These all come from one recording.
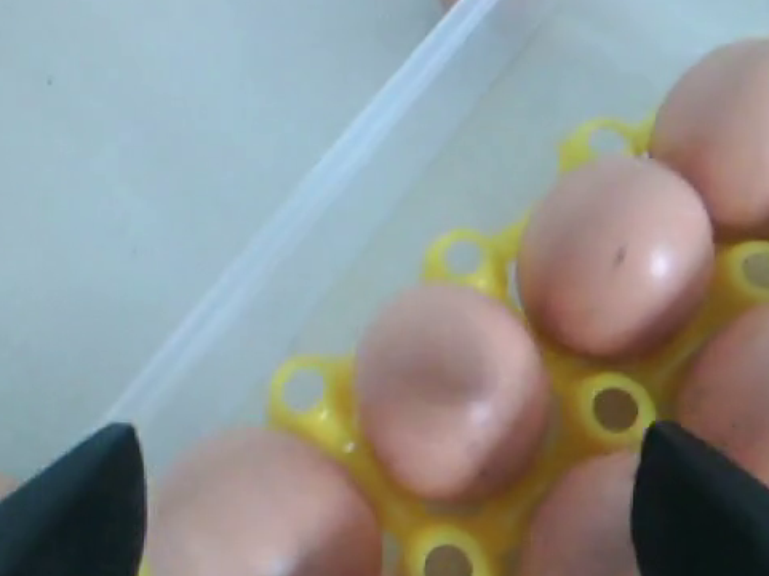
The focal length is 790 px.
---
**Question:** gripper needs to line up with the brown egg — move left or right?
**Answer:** Left.

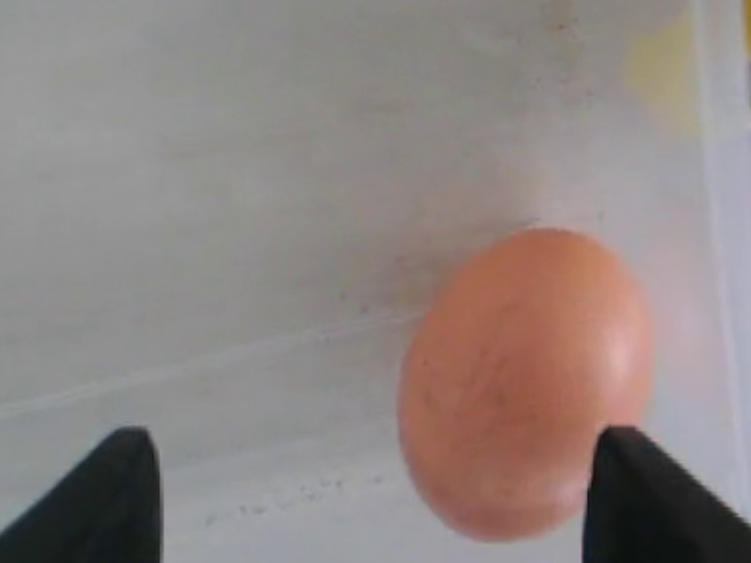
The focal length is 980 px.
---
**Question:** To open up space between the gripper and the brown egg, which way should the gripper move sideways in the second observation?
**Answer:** Left.

